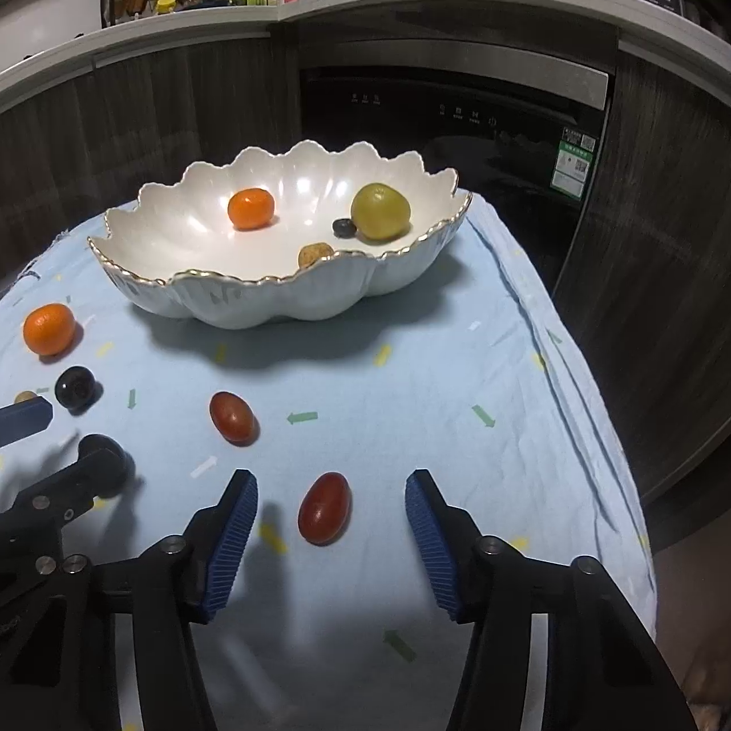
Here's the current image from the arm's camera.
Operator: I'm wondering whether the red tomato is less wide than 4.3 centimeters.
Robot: yes
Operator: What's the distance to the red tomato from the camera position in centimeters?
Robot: 12.8 centimeters
